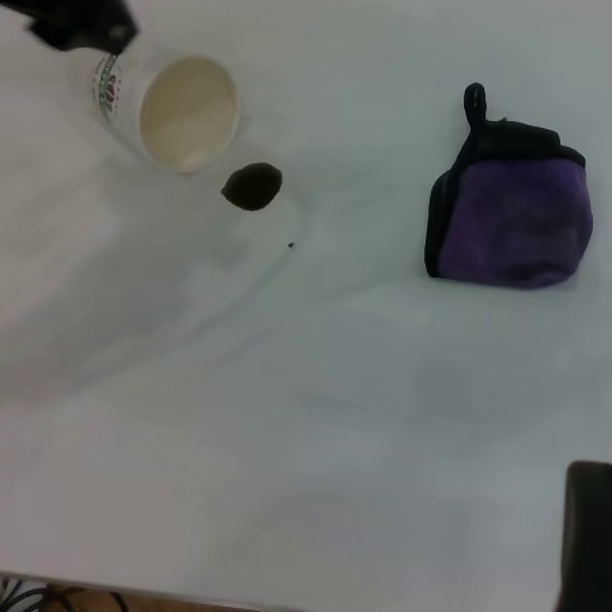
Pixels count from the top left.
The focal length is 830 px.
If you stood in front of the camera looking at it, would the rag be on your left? Yes
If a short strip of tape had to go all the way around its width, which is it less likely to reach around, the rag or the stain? The rag
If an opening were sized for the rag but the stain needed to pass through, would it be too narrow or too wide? Too wide
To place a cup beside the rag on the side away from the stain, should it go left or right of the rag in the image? Right
